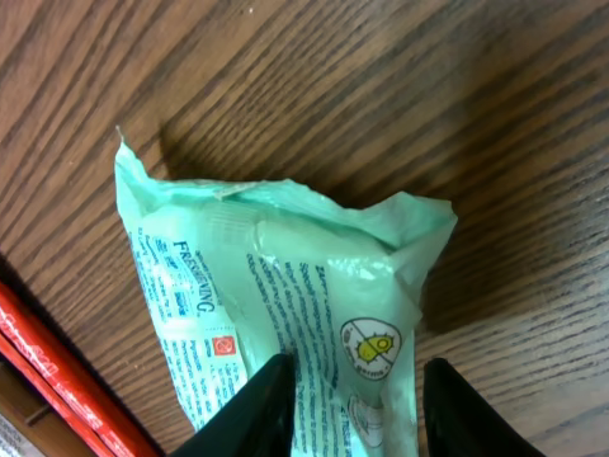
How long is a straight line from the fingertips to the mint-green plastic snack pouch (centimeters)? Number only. 3.2
